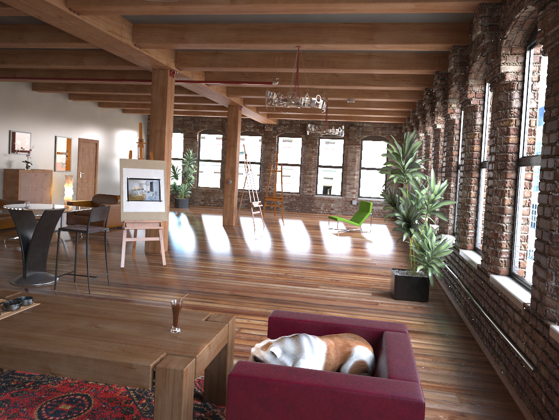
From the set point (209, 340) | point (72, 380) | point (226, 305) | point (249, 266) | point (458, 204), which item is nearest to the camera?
point (209, 340)

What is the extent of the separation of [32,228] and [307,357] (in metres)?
4.77

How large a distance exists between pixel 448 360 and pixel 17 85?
11.2m

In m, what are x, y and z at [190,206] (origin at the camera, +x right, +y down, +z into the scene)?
(-3.23, 0.70, 17.49)

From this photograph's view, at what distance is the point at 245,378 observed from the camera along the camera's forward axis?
2156mm

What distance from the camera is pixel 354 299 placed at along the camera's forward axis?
584 cm

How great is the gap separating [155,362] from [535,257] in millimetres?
2476

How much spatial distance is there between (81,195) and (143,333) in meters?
12.4

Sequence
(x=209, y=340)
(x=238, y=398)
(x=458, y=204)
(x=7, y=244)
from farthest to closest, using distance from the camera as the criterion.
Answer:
1. (x=7, y=244)
2. (x=458, y=204)
3. (x=209, y=340)
4. (x=238, y=398)

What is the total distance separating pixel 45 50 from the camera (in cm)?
844

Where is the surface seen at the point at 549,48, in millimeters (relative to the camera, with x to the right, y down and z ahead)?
(1767, -908, 3159)

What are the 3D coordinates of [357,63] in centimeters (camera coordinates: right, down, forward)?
(120, -191, 746)

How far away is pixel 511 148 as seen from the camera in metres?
4.24

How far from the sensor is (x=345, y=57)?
7.49 metres

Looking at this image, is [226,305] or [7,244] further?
[7,244]

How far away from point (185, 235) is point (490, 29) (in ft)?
24.8

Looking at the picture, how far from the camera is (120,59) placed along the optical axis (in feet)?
26.8

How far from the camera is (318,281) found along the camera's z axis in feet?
22.1

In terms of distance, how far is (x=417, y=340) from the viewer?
14.8 feet

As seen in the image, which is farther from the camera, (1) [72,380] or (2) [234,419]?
(1) [72,380]

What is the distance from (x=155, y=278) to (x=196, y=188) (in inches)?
452

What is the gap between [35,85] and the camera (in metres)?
11.8

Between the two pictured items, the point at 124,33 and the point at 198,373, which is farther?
the point at 124,33
